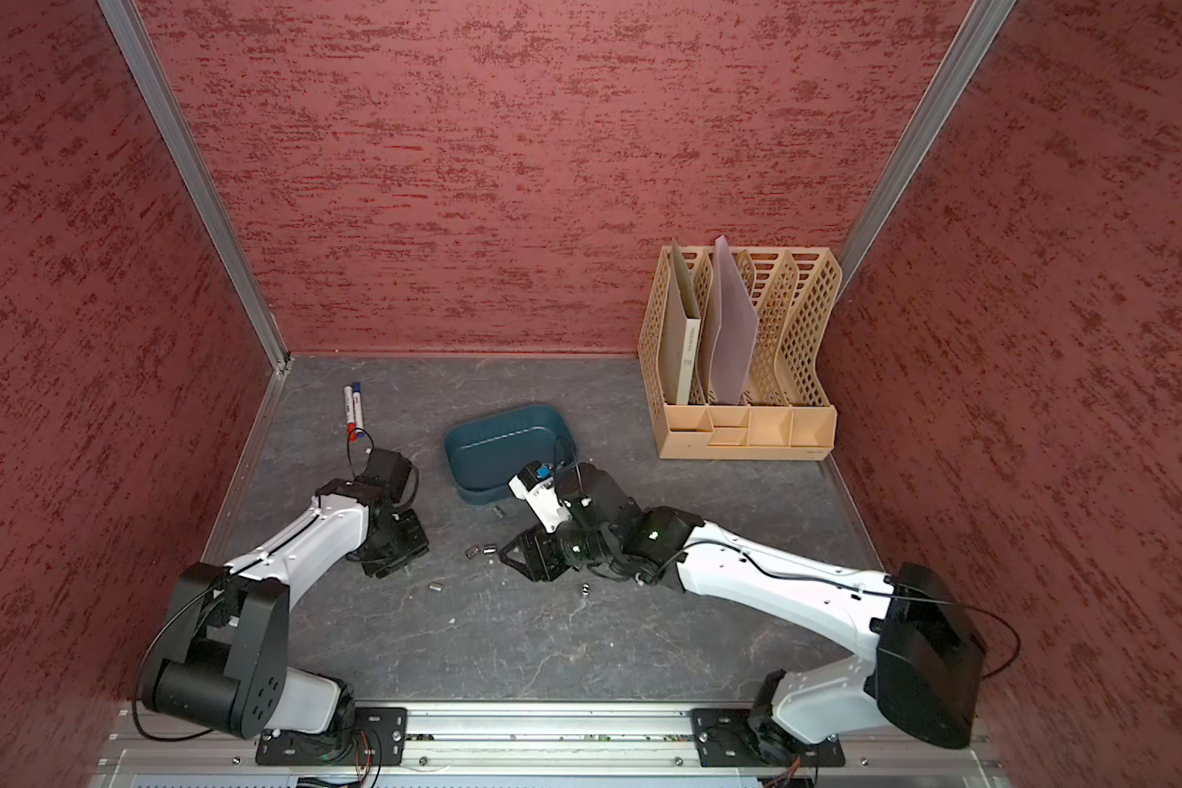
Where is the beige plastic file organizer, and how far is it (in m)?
(790, 415), 1.021 m
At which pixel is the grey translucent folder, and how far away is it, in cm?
(730, 344), 105.0 cm
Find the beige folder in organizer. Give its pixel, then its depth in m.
(682, 318), 0.880 m
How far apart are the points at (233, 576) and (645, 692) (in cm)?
61.5
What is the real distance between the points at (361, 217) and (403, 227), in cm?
7.7
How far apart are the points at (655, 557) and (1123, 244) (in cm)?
62.7
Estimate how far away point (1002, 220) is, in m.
0.743
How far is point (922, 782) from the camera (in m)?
0.765
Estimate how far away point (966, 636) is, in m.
0.451
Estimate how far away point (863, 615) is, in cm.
44.4
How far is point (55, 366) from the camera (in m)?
0.658
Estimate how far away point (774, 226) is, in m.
1.015
